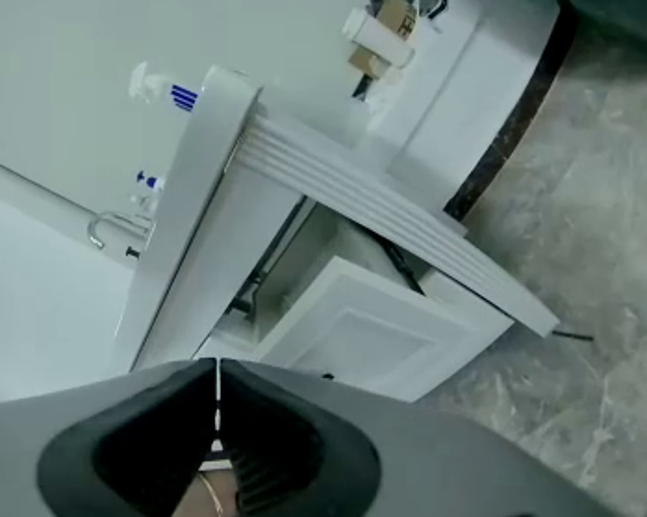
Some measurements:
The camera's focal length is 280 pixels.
depth to the sink cabinet at 377,319 - 28 centimeters
measured depth of the point at 312,197 - 30 centimeters
depth of the point at 56,341 - 103 centimeters
nearer the camera, the point at 469,123 or the point at 80,371 - The point at 469,123
